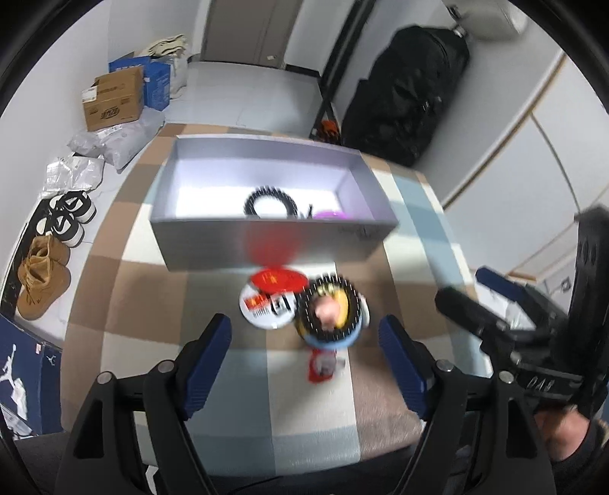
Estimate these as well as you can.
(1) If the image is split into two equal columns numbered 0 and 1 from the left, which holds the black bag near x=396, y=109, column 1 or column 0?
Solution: column 1
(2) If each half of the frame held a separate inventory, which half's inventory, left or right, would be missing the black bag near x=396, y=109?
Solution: left
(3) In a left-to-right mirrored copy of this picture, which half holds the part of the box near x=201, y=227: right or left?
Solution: right
